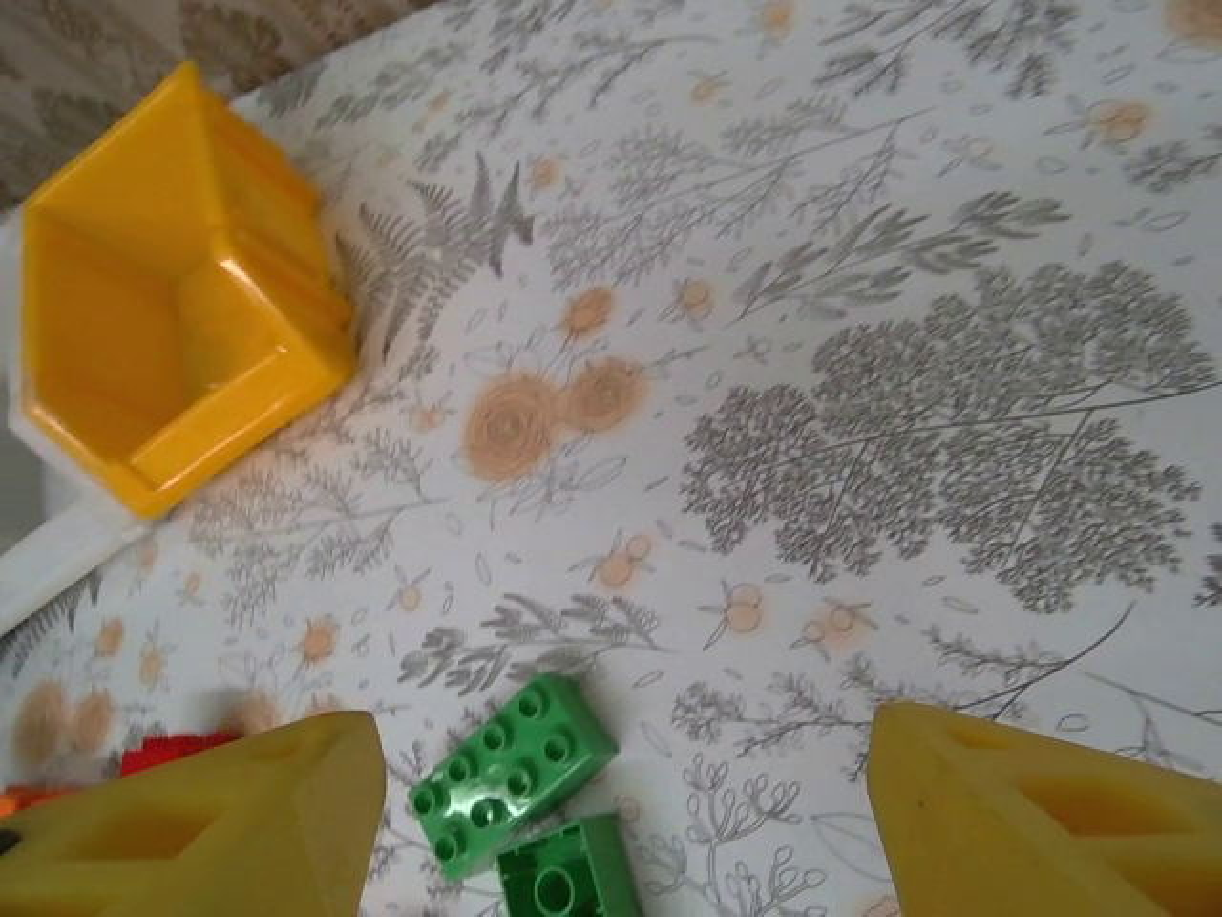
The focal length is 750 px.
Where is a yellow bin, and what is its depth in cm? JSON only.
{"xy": [163, 327], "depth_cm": 40.1}
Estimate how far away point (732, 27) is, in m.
0.316
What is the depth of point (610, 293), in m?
0.299
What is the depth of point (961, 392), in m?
0.229
